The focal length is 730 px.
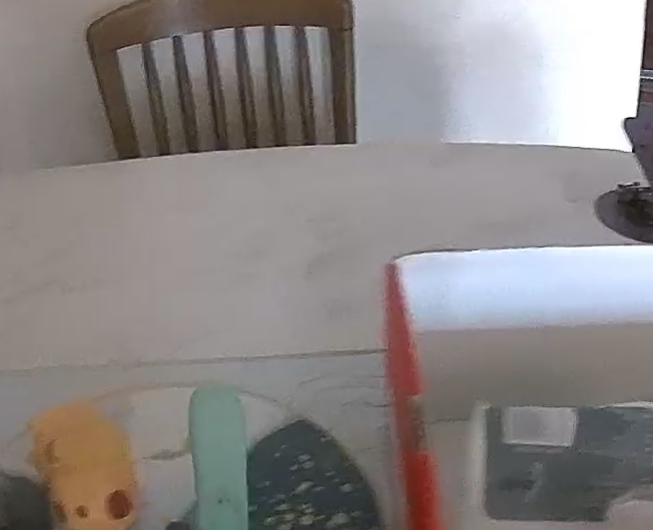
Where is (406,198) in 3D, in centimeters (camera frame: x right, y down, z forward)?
(6.7, -5.6, 61.7)

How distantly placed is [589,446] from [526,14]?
44.20 inches

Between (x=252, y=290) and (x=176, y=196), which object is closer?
(x=252, y=290)

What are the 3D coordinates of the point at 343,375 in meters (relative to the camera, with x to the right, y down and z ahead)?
(0.011, 0.066, 0.445)

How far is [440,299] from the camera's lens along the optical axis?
0.359 meters

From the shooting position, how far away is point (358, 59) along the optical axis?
4.320 ft

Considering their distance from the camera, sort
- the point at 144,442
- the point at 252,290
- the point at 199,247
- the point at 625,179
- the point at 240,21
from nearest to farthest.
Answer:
the point at 144,442 → the point at 252,290 → the point at 199,247 → the point at 625,179 → the point at 240,21

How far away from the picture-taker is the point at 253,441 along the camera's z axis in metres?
0.403

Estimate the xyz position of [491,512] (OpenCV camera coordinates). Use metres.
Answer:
(0.072, 0.102, 0.298)

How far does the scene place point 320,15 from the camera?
1187 millimetres

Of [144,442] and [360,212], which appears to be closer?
[144,442]

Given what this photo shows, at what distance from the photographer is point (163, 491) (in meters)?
0.375

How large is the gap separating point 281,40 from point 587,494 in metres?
1.093

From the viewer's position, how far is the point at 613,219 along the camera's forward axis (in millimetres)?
579

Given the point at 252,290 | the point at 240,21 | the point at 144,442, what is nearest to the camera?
the point at 144,442

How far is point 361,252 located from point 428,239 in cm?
5.4

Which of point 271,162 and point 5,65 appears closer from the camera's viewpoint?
point 271,162

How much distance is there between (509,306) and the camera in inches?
14.27

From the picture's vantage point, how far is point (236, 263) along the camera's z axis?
55.2cm

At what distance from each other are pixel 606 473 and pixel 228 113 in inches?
44.54

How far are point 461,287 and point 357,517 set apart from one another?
4.91 inches

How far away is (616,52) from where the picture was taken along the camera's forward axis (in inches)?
51.15

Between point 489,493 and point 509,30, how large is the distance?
3.764 feet
